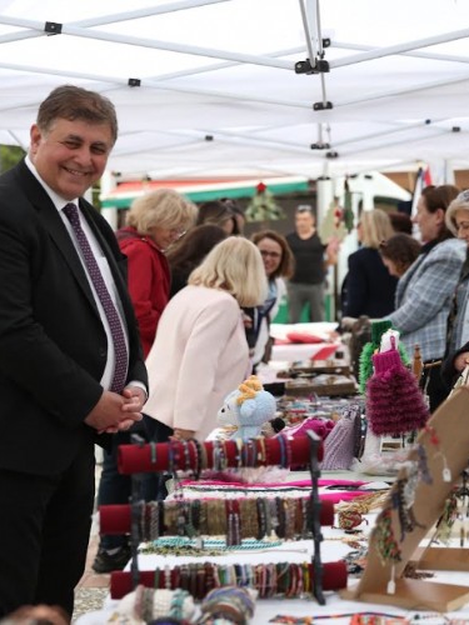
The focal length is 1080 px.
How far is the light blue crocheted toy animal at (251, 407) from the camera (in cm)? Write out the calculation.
Endpoints: (259, 379), (220, 431)
Actual size ≈ 20.4 cm
Size in the image = √((259 - 220)² + (431 - 379)²) = 65 px
Distance = focal length × actual size / size in the image = 1080 × 20.4 / 65 = 339.0 cm
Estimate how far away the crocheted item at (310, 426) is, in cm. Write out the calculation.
Endpoints: (281, 430), (328, 434)
Actual size ≈ 15.3 cm
Size in the image = √((328 - 281)² + (434 - 430)²) = 47 px
Distance = focal length × actual size / size in the image = 1080 × 15.3 / 47 = 351.6 cm
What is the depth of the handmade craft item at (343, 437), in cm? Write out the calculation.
Endpoints: (352, 404), (343, 470)
Actual size ≈ 20.5 cm
Size in the image = √((352 - 343)² + (470 - 404)²) = 67 px
Distance = focal length × actual size / size in the image = 1080 × 20.5 / 67 = 330.4 cm
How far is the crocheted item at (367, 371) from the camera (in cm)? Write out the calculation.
Endpoints: (371, 342), (360, 394)
Actual size ≈ 17.9 cm
Size in the image = √((371 - 360)² + (394 - 342)²) = 53 px
Distance = focal length × actual size / size in the image = 1080 × 17.9 / 53 = 364.8 cm
